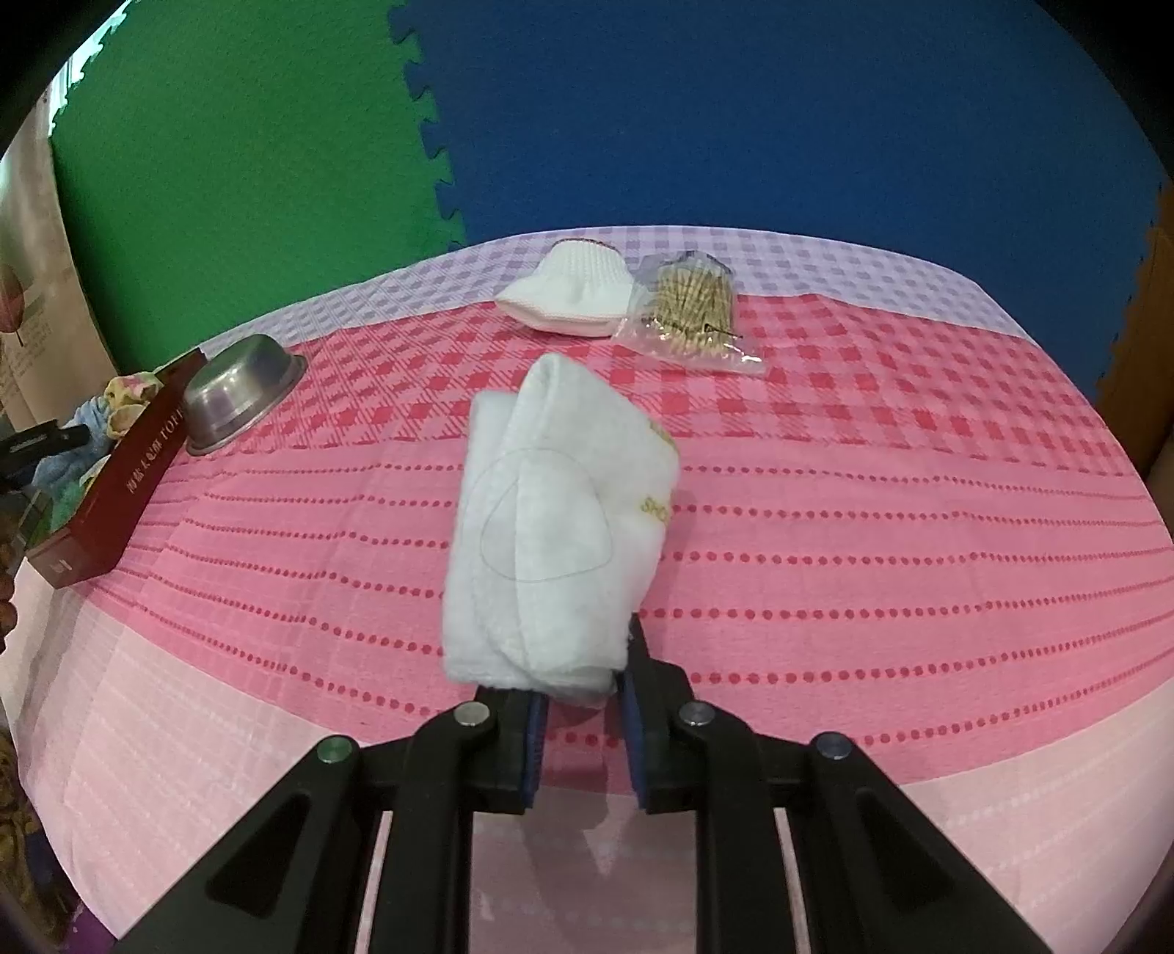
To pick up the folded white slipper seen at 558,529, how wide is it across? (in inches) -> 2.1 in
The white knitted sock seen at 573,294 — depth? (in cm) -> 24.5 cm
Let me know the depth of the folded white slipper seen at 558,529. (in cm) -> 9.9 cm
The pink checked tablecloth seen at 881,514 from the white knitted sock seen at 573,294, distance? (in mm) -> 201 mm
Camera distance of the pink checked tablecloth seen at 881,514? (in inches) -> 5.7 in
